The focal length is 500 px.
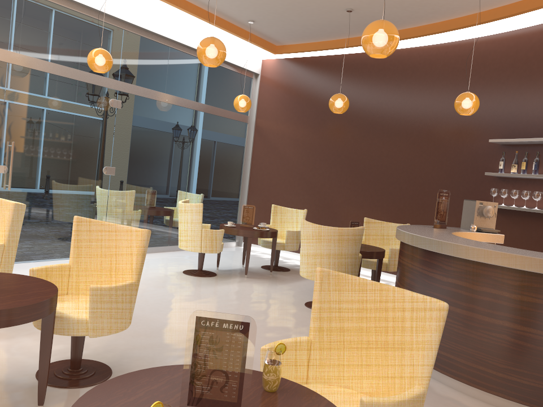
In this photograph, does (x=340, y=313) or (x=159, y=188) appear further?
(x=159, y=188)

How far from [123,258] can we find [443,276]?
2426 mm

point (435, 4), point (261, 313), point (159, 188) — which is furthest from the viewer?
point (159, 188)

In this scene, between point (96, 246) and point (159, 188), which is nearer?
point (96, 246)

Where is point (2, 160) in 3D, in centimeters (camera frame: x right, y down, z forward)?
(-331, -54, 615)

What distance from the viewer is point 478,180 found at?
7.13m

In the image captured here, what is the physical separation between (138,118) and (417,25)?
452 centimetres

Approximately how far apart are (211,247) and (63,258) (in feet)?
6.94

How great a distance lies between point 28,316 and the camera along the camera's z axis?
2.50 metres

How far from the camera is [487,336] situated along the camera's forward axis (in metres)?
3.58

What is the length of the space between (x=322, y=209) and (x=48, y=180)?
15.2 ft

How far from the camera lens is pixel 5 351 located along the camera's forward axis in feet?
11.7

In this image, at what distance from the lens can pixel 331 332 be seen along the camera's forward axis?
8.10ft

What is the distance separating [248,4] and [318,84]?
2.28 m

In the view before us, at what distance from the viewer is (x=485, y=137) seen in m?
7.08

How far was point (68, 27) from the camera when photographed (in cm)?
666

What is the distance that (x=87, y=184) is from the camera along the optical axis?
717 centimetres

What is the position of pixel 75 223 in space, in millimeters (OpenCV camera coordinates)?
(-1411, 142, 3600)

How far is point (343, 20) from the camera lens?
305 inches

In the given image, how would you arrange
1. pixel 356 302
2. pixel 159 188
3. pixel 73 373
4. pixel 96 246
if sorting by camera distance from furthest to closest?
pixel 159 188, pixel 96 246, pixel 73 373, pixel 356 302

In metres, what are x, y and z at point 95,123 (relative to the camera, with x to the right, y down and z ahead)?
(-2.53, -1.15, 7.16)

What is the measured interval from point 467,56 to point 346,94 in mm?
2180

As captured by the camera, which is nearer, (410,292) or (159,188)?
(410,292)
